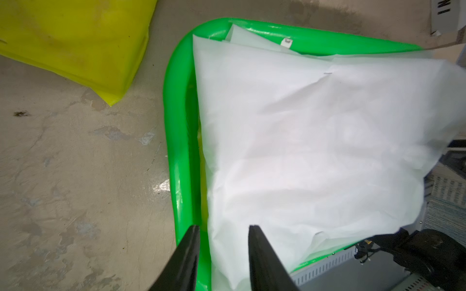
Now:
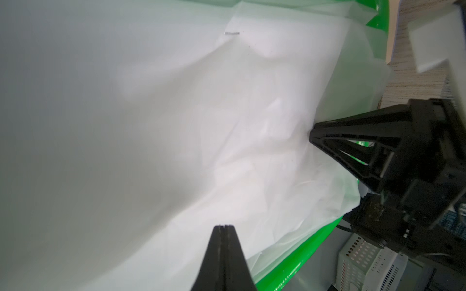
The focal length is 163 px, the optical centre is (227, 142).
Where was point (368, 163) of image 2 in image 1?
moved
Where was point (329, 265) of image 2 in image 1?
out of view
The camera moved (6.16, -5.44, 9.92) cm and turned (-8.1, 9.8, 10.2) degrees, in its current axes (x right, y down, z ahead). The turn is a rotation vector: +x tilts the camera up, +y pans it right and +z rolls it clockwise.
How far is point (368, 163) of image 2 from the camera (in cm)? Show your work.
Match in image 1: it moved, so can't triangulate
Estimated depth ≈ 15.6 cm
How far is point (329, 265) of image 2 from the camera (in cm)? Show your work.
Match in image 1: out of view, so can't triangulate
Estimated depth ≈ 55.7 cm
